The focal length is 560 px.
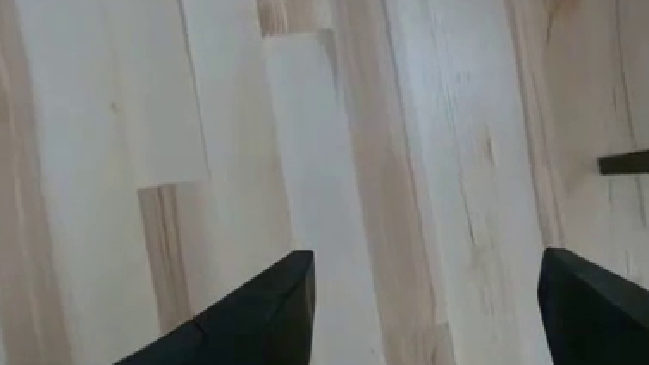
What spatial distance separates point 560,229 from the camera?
34.7cm

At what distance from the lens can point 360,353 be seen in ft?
1.132

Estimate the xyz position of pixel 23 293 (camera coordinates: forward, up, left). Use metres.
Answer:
(0.342, -0.065, 0.175)

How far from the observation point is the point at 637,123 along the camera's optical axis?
348mm

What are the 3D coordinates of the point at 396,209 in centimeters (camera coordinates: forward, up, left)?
(34.5, -1.6, -4.6)

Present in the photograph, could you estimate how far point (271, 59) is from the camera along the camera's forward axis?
13.56 inches

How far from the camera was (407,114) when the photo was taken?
1.133 ft

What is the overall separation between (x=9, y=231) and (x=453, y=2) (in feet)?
0.987

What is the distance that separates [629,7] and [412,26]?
14.5 centimetres

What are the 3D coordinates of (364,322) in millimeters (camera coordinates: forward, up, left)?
(345, -87, -25)

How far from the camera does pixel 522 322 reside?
34.6cm

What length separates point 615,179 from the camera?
1.139ft

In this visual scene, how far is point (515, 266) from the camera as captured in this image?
0.346m

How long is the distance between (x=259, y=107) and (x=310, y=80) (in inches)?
1.40

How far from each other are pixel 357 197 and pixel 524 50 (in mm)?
142

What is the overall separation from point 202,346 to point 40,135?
31.7 cm

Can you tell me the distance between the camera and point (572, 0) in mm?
347

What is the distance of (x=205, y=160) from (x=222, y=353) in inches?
11.25
